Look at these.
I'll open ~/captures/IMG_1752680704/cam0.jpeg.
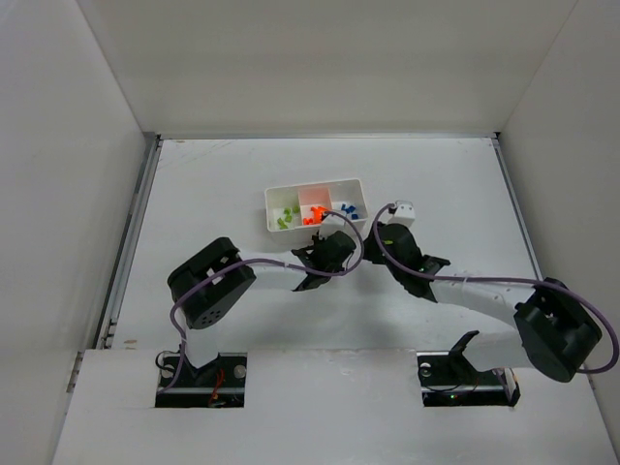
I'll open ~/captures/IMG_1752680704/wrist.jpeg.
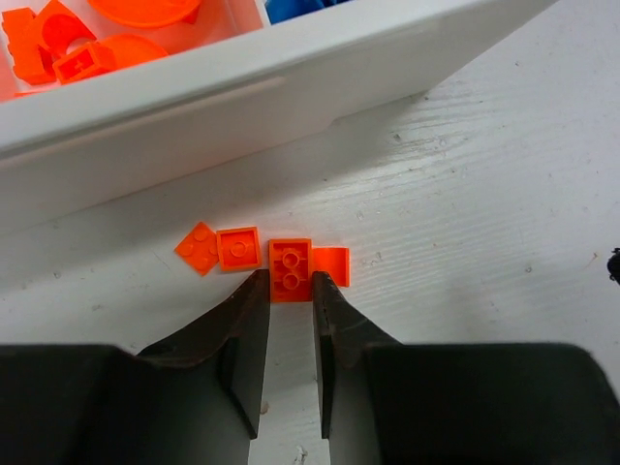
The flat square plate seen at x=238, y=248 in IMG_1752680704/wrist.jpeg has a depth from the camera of fifteen centimetres.
